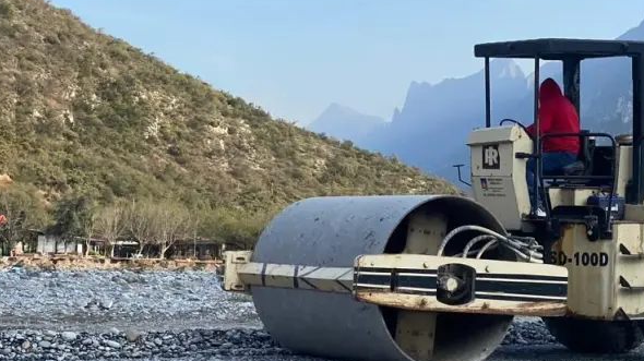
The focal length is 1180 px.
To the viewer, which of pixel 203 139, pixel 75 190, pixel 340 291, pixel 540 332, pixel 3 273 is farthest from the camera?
pixel 203 139

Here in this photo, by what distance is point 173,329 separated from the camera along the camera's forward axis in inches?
515

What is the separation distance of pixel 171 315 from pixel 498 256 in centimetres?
827

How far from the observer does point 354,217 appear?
9712mm

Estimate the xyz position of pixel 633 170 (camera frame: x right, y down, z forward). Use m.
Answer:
(2.83, -0.09, 10.60)

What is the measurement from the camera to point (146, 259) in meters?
44.9

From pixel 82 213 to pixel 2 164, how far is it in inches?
362

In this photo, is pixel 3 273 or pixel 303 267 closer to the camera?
pixel 303 267

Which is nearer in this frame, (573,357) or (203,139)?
(573,357)

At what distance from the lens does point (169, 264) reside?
39.3 metres

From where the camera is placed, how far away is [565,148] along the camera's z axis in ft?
34.7

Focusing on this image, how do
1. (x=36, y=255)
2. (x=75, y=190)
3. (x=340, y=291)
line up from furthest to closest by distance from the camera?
(x=75, y=190)
(x=36, y=255)
(x=340, y=291)

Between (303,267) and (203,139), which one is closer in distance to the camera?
(303,267)

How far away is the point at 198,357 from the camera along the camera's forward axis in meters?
10.7

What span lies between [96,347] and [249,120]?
208 feet

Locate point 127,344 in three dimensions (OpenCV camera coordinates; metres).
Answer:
(-1.84, 1.55, 11.28)

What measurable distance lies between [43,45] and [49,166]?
15751mm

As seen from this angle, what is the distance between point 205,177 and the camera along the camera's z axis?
2560 inches

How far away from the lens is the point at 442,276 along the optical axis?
29.9ft

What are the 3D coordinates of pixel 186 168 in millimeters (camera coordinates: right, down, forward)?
(-7476, -661, 65712)

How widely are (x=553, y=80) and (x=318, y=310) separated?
122 inches

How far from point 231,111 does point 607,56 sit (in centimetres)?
6433

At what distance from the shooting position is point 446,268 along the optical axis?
9.13m
